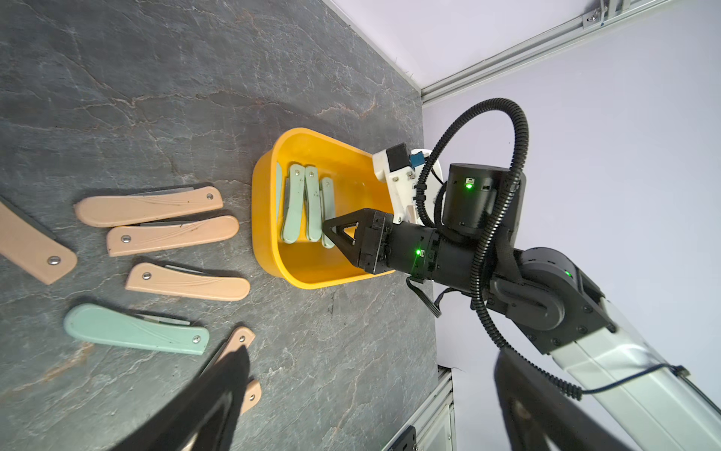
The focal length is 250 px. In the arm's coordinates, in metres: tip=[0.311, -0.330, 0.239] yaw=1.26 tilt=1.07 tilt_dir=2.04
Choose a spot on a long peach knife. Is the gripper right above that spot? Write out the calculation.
Long peach knife: pixel (98, 210)
Going straight down, the gripper lands at: (170, 315)
Offset right in the image ≈ -0.056 m
Offset up in the image ≈ 0.077 m
Image right, in the arm's axes = (cos(yaw), sin(yaw)) = (cos(1.26), sin(1.26)) = (0.306, 0.952)
Image up, in the arm's axes = (-sin(yaw), cos(yaw)) = (-0.952, 0.306)
Move = offset right × image right + offset up × image up = -0.056 × (0.306, 0.952) + 0.077 × (-0.952, 0.306) = (-0.090, -0.030) m
New position = tip + move = (0.311, -0.330) + (-0.090, -0.030) = (0.221, -0.360) m
Distance to move = √((-0.090)² + (-0.030)²) = 0.095 m
Lined up (within 0.02 m)? 0.095 ≥ 0.02, so no
